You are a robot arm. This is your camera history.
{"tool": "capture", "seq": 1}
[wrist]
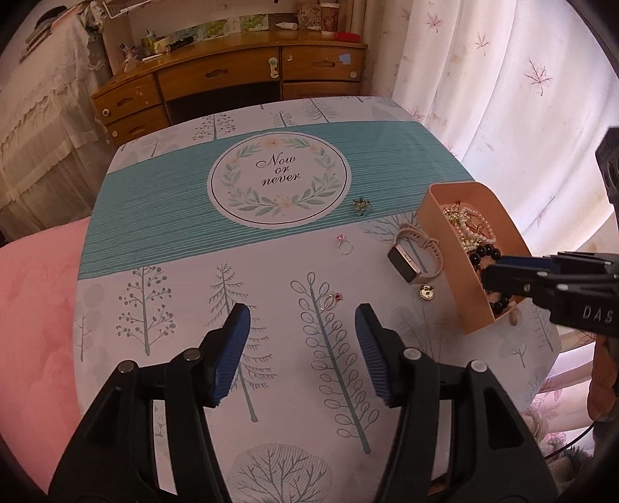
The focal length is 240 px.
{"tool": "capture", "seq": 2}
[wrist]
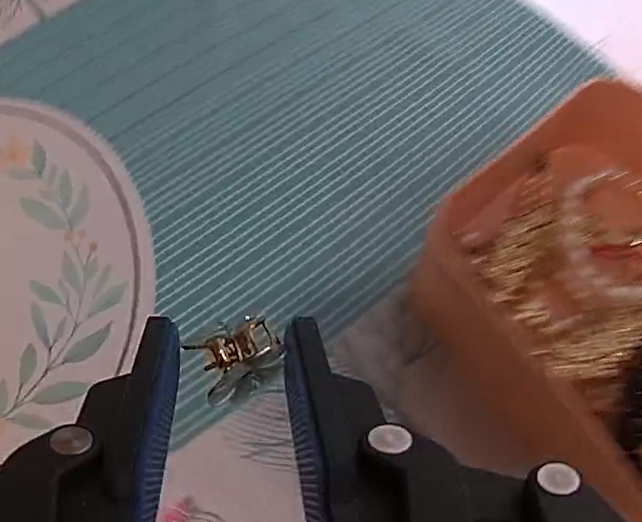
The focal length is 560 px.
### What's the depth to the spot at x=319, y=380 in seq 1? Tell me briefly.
Its depth is about 18.9 cm.

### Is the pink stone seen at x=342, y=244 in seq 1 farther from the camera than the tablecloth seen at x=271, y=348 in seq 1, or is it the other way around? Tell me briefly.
The pink stone is more distant.

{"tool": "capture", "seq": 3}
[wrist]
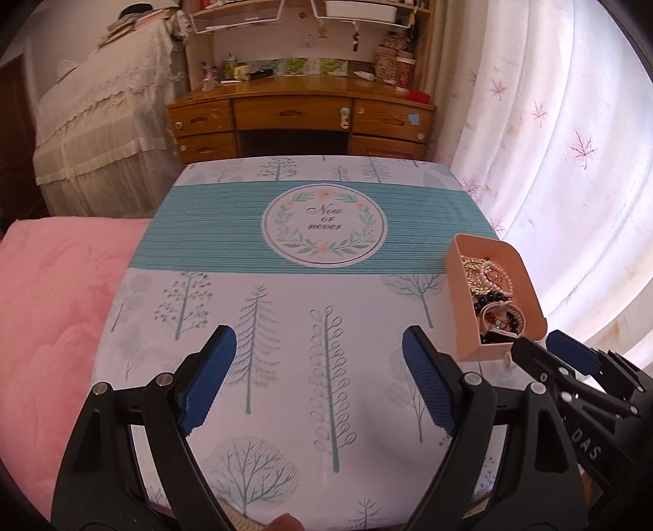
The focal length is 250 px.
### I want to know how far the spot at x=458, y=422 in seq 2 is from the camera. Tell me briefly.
I'd say 19.4 cm.

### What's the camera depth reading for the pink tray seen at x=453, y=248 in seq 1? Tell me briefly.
22.4 cm.

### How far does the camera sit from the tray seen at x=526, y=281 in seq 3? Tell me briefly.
Looks like 28.0 cm.

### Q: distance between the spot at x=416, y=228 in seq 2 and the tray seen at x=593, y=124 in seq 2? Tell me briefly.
Around 9.7 cm, point to point.

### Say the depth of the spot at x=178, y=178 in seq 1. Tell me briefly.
Depth: 32.3 cm.

